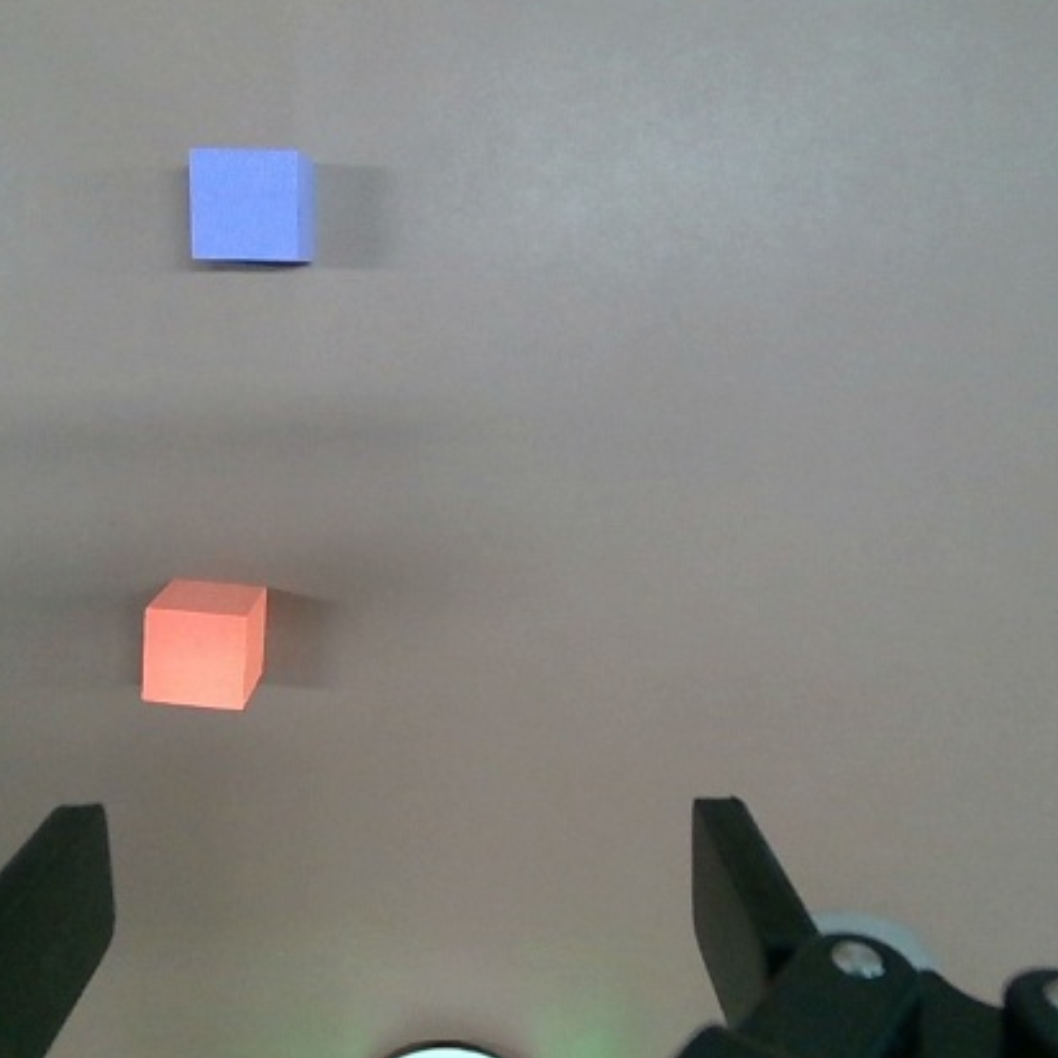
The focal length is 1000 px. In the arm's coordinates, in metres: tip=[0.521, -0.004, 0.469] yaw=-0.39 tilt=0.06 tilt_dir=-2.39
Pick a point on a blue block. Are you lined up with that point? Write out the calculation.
Blue block: at (247, 195)
Where the gripper would land: (461, 425)
Error right in the picture ≈ -0.116 m
Error up in the picture ≈ 0.137 m
Picture right, in the arm's axes = (cos(yaw), sin(yaw)) = (cos(-0.39), sin(-0.39)) = (0.925, -0.380)
Picture up, in the arm's axes = (-sin(yaw), cos(yaw)) = (0.380, 0.925)
Move = error right × picture right + error up × picture up = -0.116 × (0.925, -0.380) + 0.137 × (0.380, 0.925) = (-0.055, 0.171) m
Target = tip + move = (0.521, -0.004) + (-0.055, 0.171) = (0.466, 0.167) m
Distance to move = √((-0.055)² + 0.171²) = 0.180 m
Lined up (within 0.02 m)? 0.180 ≥ 0.02, so no
